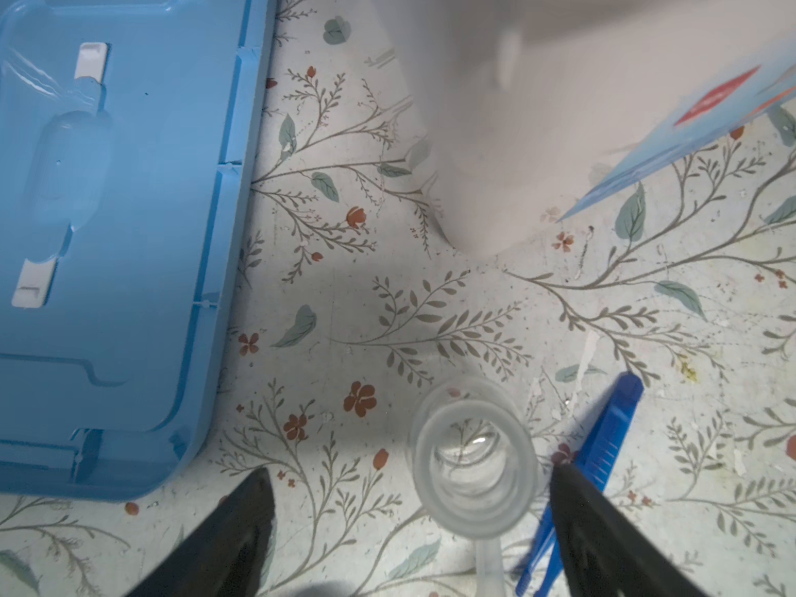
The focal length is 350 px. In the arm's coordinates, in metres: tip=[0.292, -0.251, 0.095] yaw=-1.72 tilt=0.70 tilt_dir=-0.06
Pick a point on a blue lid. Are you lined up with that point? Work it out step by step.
Blue lid: pixel (83, 190)
Where the gripper would land if lowered vertically: (410, 483)
Gap right in the image ~ -0.205 m
Gap up in the image ~ 0.132 m
Image right, in the arm's axes = (cos(yaw), sin(yaw)) = (cos(-1.72), sin(-1.72)) = (-0.149, -0.989)
Image up, in the arm's axes = (-sin(yaw), cos(yaw)) = (0.989, -0.149)
Move = gap right * image right + gap up * image up = -0.205 * (-0.149, -0.989) + 0.132 * (0.989, -0.149) = (0.161, 0.183) m
Goal = tip + move = (0.292, -0.251) + (0.161, 0.183) = (0.453, -0.068) m
Distance to move = sqrt(0.161**2 + 0.183**2) = 0.244 m
Lined up (within 0.02 m)? 0.244 >= 0.02, so no
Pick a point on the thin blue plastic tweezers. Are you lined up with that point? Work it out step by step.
Thin blue plastic tweezers: pixel (594, 460)
Where the gripper would land if lowered vertically: (410, 483)
Gap right in the image ~ 0.077 m
Gap up in the image ~ -0.007 m, after correcting for the viewing angle (in raw pixels, the point is above the landing spot)
Image right, in the arm's axes = (cos(yaw), sin(yaw)) = (cos(-1.72), sin(-1.72)) = (-0.149, -0.989)
Image up, in the arm's axes = (-sin(yaw), cos(yaw)) = (0.989, -0.149)
Move = gap right * image right + gap up * image up = 0.077 * (-0.149, -0.989) + (-0.007) * (0.989, -0.149) = (-0.018, -0.075) m
Goal = tip + move = (0.292, -0.251) + (-0.018, -0.075) = (0.274, -0.326) m
Distance to move = sqrt((-0.018)**2 + (-0.075)**2) = 0.077 m
Lined up (within 0.02 m)? 0.077 >= 0.02, so no
